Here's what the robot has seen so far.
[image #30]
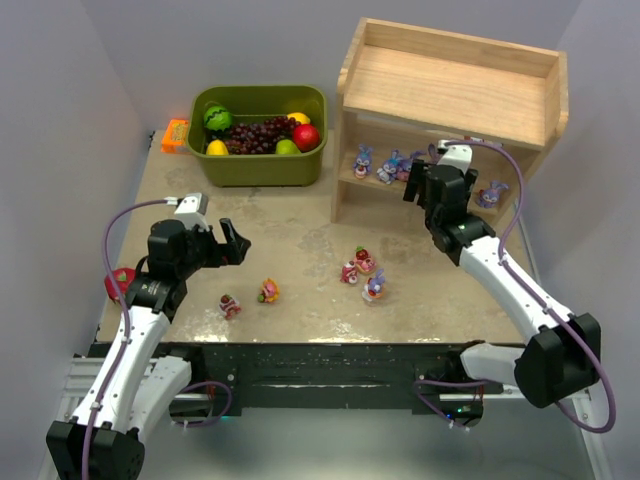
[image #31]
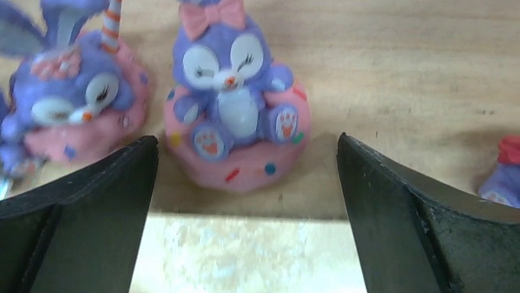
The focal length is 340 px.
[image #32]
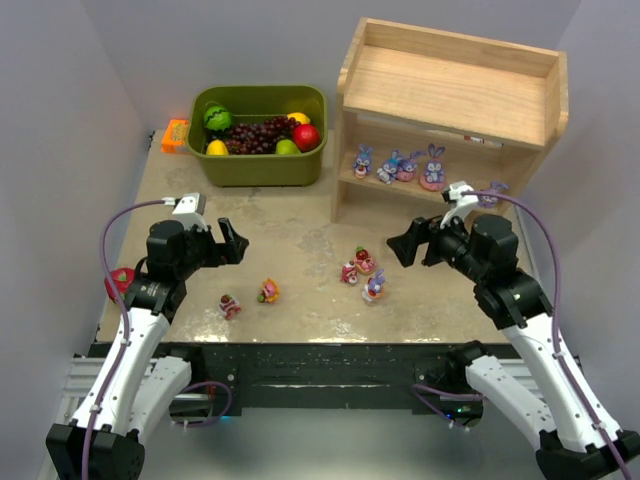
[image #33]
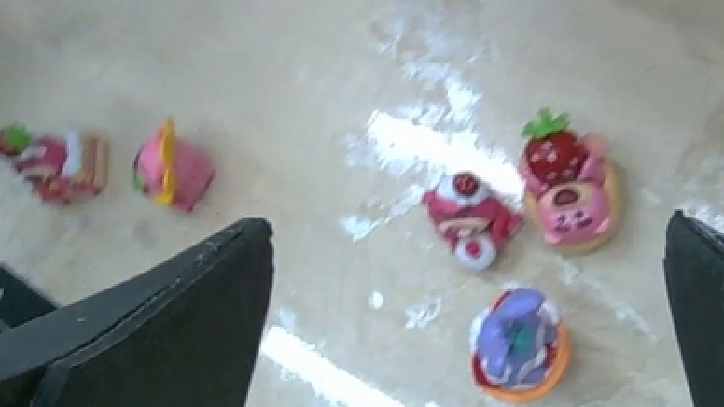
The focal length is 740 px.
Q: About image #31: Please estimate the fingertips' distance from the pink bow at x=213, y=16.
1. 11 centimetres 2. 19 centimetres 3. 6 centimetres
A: 3.
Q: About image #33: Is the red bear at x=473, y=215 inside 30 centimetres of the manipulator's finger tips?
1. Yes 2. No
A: 1.
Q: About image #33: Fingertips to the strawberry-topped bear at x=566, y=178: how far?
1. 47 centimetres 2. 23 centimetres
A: 2.
